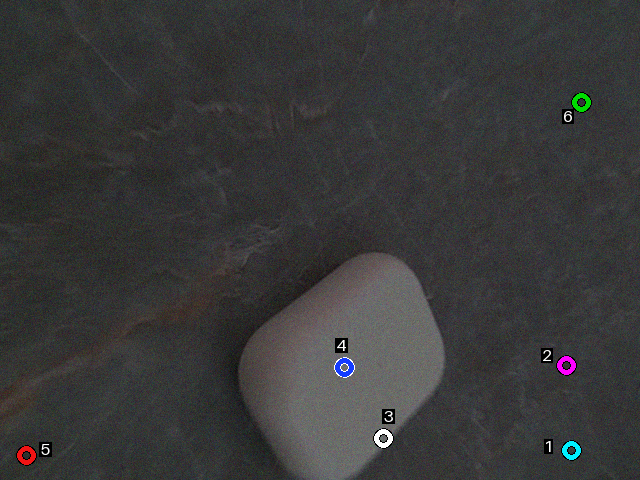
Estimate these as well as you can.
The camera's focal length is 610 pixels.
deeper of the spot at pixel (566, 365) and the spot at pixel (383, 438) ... The spot at pixel (566, 365)
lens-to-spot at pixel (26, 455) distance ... 11 cm
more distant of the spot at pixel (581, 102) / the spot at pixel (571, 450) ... The spot at pixel (581, 102)
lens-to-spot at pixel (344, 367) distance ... 14 cm
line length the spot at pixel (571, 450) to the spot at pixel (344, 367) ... 14 cm
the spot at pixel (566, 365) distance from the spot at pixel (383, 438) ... 12 cm
